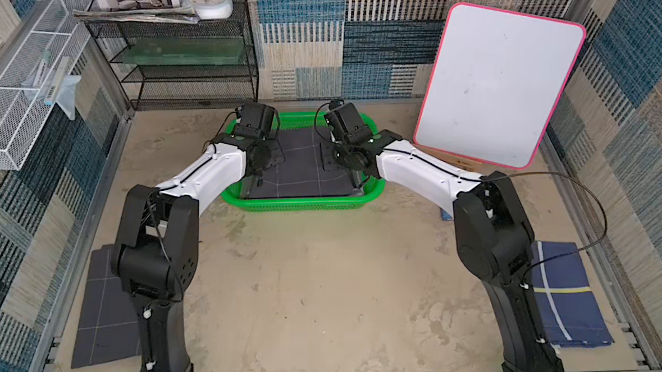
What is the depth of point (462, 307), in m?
0.87
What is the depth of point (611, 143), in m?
0.95
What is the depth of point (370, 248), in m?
0.95
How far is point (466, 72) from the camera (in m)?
0.96
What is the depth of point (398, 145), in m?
0.73
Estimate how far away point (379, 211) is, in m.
1.01
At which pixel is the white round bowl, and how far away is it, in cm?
(208, 4), 91.0 cm
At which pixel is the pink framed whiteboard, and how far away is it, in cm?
(500, 74), 94.0 cm
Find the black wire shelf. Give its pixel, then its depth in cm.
(209, 64), 94.8 cm
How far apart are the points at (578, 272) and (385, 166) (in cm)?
52.4
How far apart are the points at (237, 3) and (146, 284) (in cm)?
64.8
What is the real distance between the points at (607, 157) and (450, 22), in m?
0.47
